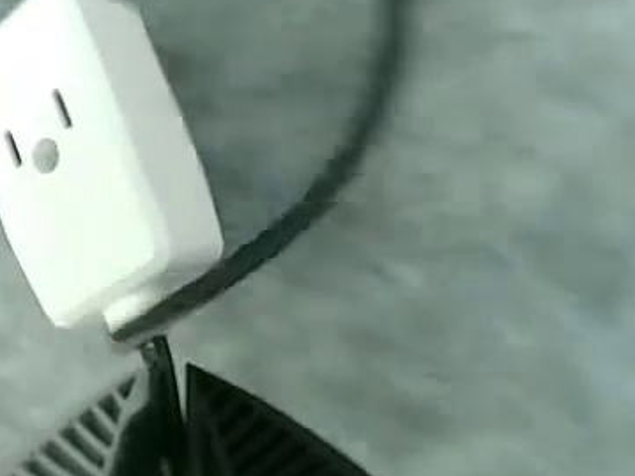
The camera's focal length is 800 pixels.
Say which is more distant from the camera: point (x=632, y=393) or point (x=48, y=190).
point (x=632, y=393)

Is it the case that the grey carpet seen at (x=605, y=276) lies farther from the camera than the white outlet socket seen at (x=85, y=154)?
yes

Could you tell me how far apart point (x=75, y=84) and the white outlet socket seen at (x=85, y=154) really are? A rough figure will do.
approx. 1 cm

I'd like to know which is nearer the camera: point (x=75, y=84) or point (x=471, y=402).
point (x=75, y=84)

